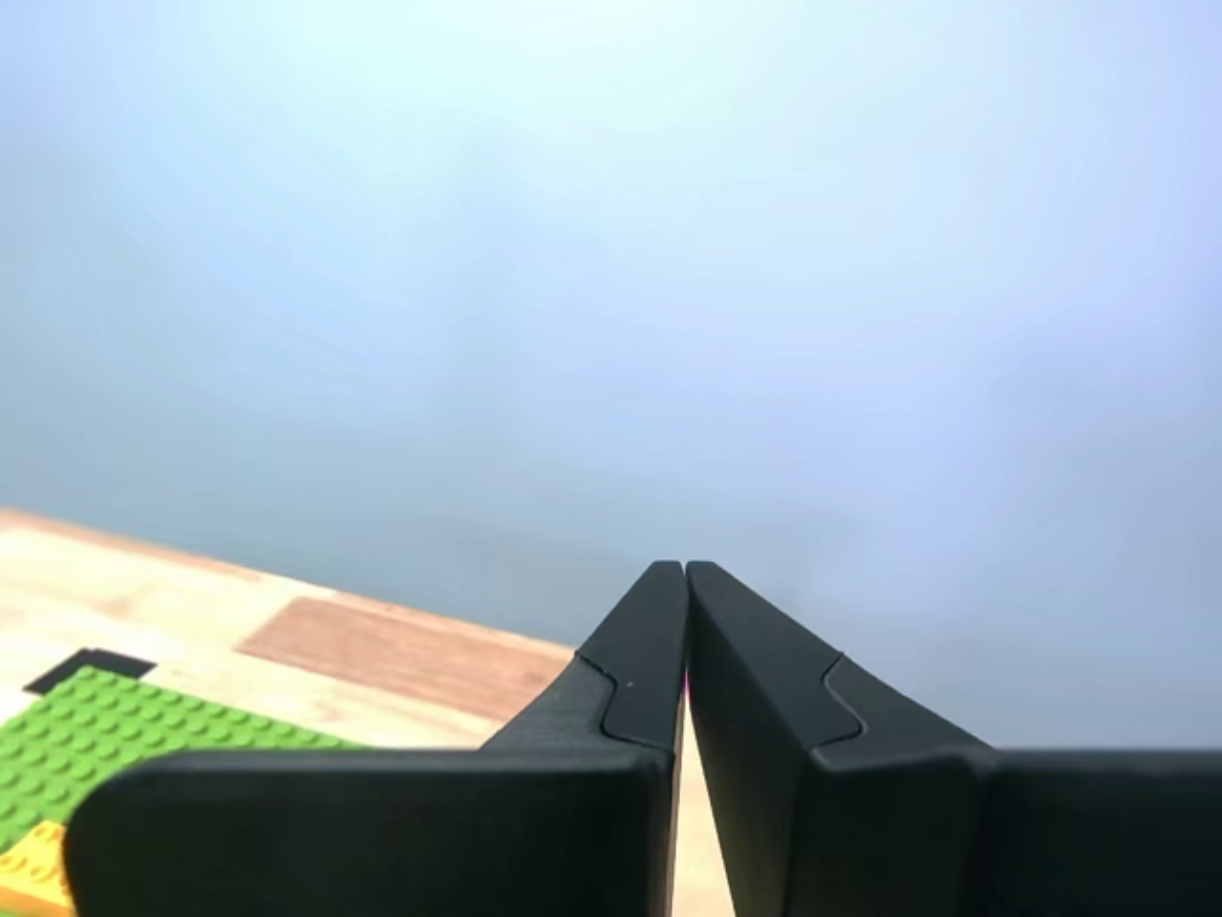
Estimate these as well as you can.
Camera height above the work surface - 13.5 inches
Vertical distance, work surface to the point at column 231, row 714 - 0.0 inches
